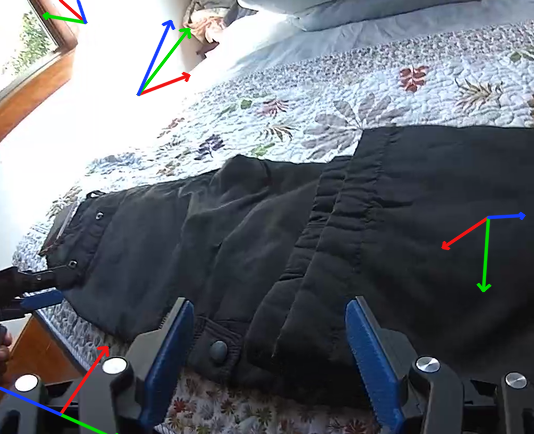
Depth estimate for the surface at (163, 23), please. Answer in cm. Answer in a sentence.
The distance from the camera to the surface at (163, 23) is 168 cm.

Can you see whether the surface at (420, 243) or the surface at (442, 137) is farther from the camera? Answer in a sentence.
Of the surface at (420, 243) and the surface at (442, 137), the one with the larger depth is the surface at (442, 137).

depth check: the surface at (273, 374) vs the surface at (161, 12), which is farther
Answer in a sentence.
Of the surface at (273, 374) and the surface at (161, 12), the one sitting further away is the surface at (161, 12).

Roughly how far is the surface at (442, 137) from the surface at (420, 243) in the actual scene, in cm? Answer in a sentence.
The surface at (442, 137) and the surface at (420, 243) are 10 cm apart.

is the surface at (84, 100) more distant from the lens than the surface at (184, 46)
No.

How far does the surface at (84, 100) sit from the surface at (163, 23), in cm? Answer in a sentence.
Measured in 3D, the distance from the surface at (163, 23) to the surface at (84, 100) is 76 cm.

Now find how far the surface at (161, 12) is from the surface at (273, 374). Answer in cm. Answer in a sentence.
The distance separating the surface at (273, 374) and the surface at (161, 12) is roughly 215 cm.

